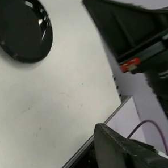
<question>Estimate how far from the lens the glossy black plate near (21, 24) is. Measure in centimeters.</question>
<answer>Approximately 43.1 cm</answer>
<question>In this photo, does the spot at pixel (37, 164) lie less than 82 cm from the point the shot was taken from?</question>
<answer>Yes</answer>
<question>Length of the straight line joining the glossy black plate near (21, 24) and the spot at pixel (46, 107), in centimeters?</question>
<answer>Approximately 17.5 cm</answer>
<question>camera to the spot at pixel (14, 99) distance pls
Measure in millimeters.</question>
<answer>Approximately 400 mm</answer>
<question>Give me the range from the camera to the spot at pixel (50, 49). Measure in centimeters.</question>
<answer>Approximately 49.8 cm</answer>
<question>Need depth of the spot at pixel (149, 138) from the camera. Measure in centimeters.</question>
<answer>Approximately 80.9 cm</answer>
